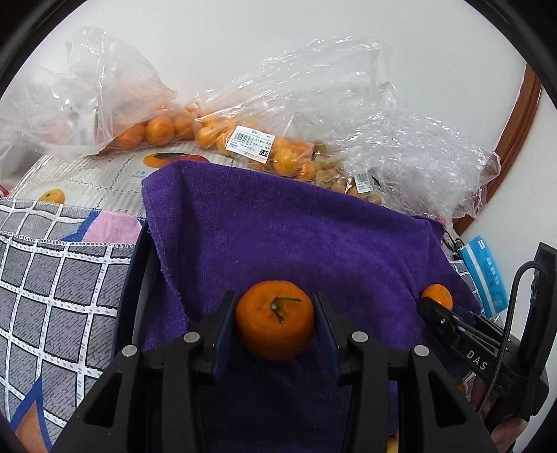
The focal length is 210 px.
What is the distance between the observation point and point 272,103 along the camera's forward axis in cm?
23.3

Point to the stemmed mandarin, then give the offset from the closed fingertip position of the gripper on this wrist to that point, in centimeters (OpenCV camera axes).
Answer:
(275, 324), offset (0.1, 0.3, -3.7)

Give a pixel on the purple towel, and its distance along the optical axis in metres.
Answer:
(296,240), 0.187 metres

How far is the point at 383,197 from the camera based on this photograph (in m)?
0.28

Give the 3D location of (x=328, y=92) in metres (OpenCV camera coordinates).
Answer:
(0.073, -0.204, 0.232)

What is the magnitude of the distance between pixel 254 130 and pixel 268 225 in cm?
13.5

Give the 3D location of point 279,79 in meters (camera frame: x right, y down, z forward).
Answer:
(0.006, -0.205, 0.213)

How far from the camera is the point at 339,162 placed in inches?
10.26

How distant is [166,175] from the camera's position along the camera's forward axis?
0.462 feet

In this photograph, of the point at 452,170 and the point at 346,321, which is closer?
the point at 346,321

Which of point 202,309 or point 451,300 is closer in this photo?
point 202,309

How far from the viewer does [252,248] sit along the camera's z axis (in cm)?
16.6

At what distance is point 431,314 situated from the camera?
15.4 centimetres

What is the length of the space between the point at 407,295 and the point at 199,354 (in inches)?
7.99

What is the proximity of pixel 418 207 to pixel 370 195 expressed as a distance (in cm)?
10.5

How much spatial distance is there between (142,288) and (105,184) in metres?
0.14

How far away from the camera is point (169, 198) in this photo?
0.13m

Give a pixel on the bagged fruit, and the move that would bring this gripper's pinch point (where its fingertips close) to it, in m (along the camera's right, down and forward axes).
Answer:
(265,150), offset (-0.011, -0.145, 0.108)

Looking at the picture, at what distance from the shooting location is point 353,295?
6.64 inches

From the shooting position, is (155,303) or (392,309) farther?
(392,309)
